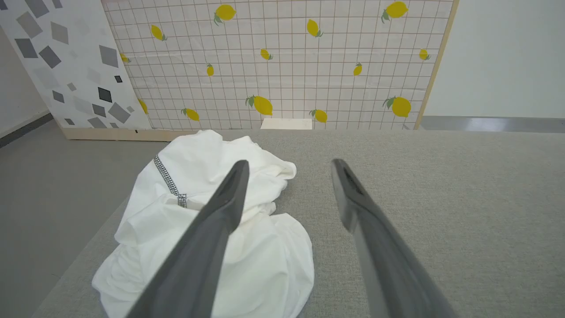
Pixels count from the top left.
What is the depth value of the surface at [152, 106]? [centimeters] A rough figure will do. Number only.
101
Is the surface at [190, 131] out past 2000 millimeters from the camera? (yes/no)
No
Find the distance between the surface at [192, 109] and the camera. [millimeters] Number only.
1000
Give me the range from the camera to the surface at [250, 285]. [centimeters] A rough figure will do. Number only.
16
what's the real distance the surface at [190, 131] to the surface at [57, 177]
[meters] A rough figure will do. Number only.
0.62
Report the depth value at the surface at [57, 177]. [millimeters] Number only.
936
